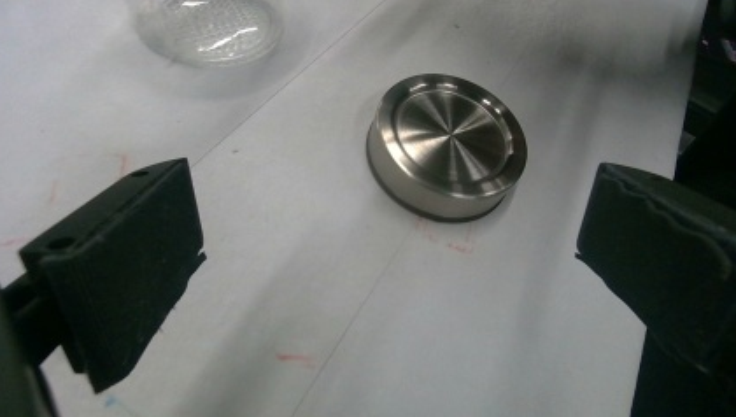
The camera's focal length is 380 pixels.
> Say which is nearer to the lens: the spot at (517, 347) or the spot at (554, 83).
spot at (517, 347)
> checking depth order, the spot at (388, 125) or the spot at (640, 197) nearer the camera?
spot at (640, 197)
> Find the depth of the spot at (410, 258). Report lengths in mm. Digits only.
159
> If you measured straight from the lid at pixel (447, 144) to the spot at (554, 83) with a ruler, what would you get? Report lengths in mm. Digits only.
112
> Distance between the spot at (640, 197) and the spot at (410, 258) please
Report lengths in mm. Digits only.
98
